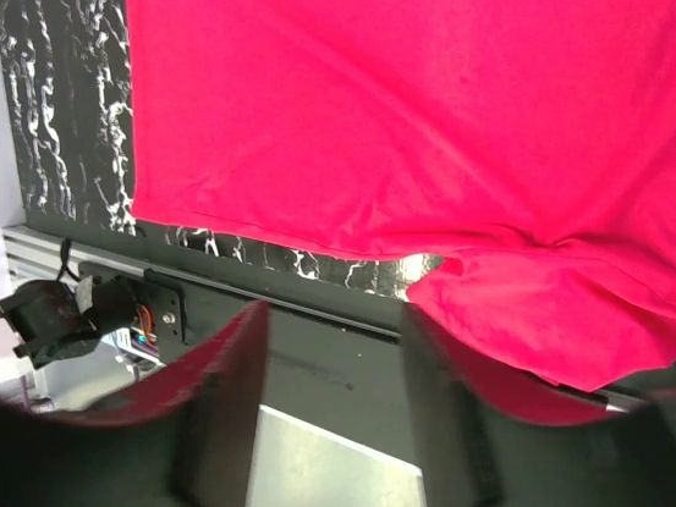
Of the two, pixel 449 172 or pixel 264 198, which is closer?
pixel 449 172

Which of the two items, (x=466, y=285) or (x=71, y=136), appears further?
(x=71, y=136)

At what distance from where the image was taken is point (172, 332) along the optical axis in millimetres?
590

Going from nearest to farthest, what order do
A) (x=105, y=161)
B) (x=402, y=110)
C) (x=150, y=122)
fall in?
(x=402, y=110) → (x=150, y=122) → (x=105, y=161)

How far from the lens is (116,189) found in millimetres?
591

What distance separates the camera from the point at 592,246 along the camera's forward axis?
0.323 metres

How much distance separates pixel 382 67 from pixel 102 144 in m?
0.384

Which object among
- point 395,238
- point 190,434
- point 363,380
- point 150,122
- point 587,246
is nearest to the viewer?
point 190,434

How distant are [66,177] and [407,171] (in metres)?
0.491

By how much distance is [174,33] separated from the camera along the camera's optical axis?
0.480 m

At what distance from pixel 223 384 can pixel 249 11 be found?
16.50 inches

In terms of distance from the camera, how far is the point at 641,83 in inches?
11.63

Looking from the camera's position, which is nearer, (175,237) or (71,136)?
(175,237)

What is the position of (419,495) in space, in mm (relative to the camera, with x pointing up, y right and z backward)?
(-236, 80, -465)

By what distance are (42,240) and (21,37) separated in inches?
10.98

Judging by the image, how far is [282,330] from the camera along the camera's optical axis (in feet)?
1.644

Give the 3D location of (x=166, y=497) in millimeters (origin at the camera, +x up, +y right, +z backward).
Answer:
(-33, -23, -64)

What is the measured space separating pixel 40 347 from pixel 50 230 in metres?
0.273

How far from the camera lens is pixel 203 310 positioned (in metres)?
0.558

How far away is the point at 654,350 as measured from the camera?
322mm

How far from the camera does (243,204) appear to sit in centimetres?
48.6

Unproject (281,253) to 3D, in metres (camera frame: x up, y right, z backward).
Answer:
(0.000, -0.056, -0.480)

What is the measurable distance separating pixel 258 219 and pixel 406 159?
6.68 inches
